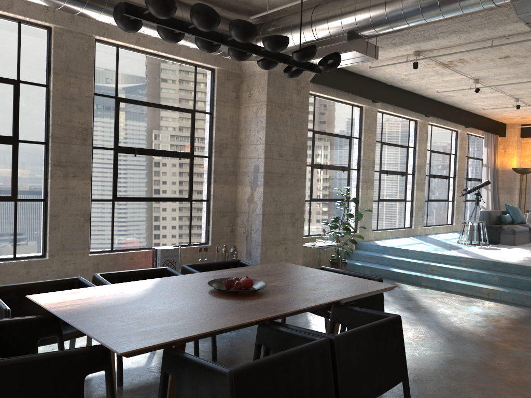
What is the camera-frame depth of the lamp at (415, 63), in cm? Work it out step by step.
Edge pixels: (416, 51), (416, 69)
Physical span across the view ≈ 27.9 cm
Span in pixels = 69 - 51 = 18 px
Focal length ≈ 460 px
Distance from the camera = focal length × physical span / span in pixels = 460 × 27.9 / 18 = 713.0 cm
